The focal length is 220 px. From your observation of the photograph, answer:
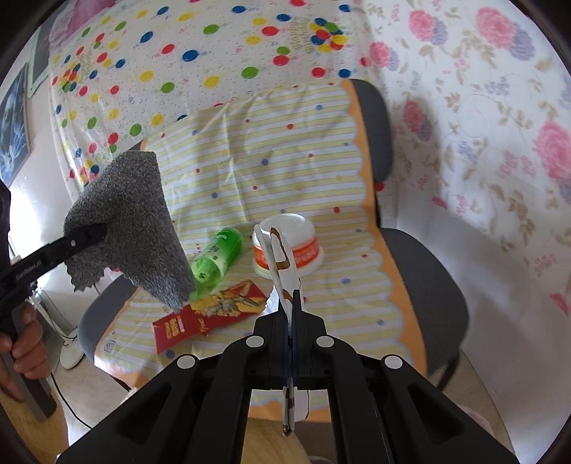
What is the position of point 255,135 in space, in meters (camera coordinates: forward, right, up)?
(0.431, -0.069, 0.233)

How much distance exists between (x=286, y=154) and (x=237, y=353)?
43.6 centimetres

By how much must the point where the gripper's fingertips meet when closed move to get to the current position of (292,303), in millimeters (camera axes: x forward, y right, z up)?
(-22, 2, 7)

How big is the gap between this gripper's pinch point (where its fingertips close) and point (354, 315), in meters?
0.18

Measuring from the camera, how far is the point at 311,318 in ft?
0.32

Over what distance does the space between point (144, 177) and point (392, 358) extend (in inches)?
9.91

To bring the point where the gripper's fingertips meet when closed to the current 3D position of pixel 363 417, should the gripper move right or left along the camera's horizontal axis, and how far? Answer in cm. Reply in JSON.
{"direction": "right", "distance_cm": 1.9}

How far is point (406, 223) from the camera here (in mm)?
805

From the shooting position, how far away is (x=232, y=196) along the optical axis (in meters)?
0.48

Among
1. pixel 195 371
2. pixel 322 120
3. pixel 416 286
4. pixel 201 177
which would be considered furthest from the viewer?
pixel 201 177

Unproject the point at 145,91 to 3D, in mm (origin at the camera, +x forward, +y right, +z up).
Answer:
(466, -454, 489)

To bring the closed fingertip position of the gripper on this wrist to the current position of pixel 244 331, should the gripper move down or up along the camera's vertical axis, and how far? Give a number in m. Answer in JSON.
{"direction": "down", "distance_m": 0.088}

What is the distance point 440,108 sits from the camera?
1.323 ft

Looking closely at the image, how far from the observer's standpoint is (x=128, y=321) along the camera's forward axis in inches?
13.77

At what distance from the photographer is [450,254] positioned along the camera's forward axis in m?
0.56

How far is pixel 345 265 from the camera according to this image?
38.1 centimetres

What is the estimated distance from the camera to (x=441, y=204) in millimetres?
555

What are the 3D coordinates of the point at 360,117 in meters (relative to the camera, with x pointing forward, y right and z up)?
(0.392, 0.154, 0.265)

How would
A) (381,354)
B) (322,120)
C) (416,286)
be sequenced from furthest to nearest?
(322,120) → (416,286) → (381,354)

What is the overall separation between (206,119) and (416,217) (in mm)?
753

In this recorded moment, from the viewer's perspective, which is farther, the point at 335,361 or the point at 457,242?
the point at 457,242

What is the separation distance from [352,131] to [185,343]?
1.622 feet

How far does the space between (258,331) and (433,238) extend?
757 mm

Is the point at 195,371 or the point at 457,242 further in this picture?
the point at 457,242

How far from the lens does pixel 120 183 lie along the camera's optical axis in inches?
6.90

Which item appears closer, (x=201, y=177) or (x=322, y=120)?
(x=322, y=120)

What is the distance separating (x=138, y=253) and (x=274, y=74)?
25.16 inches
